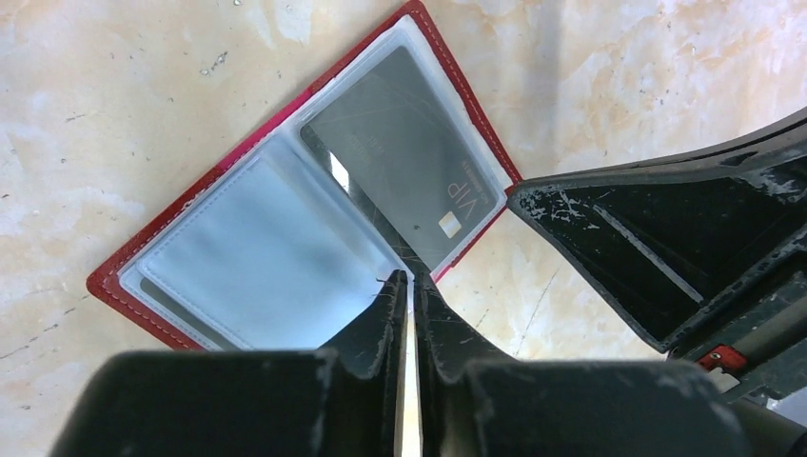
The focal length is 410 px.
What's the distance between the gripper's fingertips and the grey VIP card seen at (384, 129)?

~6.1 centimetres

